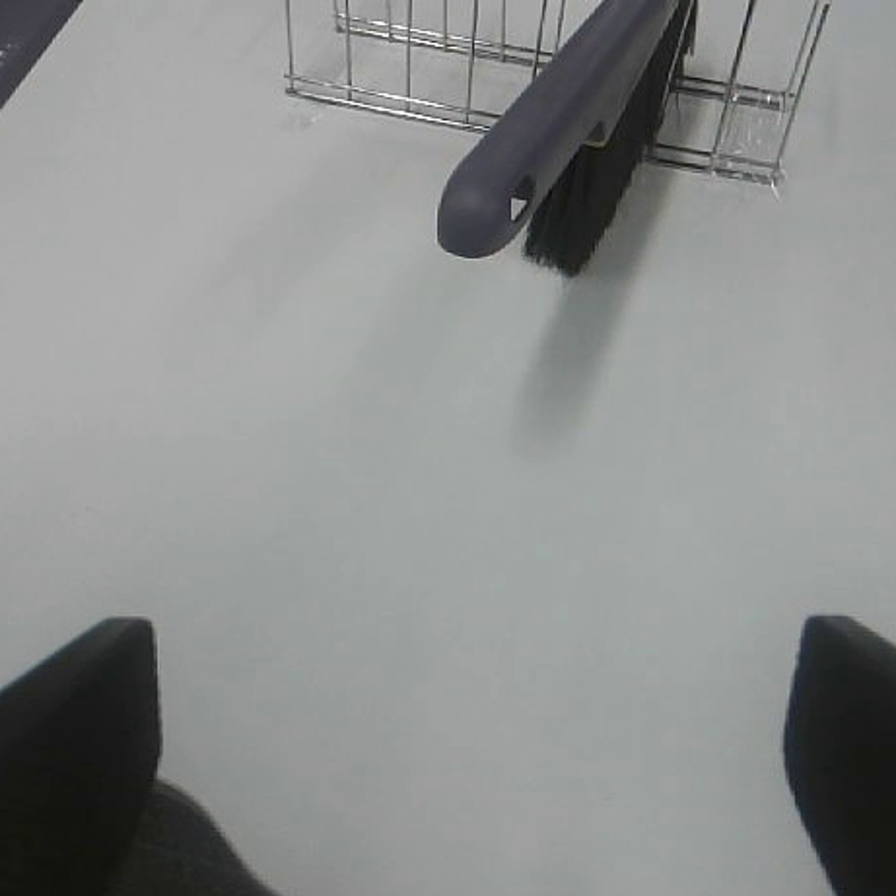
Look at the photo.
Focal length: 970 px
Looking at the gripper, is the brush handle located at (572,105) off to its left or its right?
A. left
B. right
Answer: B.
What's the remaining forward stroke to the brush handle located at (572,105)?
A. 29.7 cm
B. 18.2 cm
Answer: A.
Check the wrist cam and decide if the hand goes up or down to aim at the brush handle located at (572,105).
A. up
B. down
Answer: A.
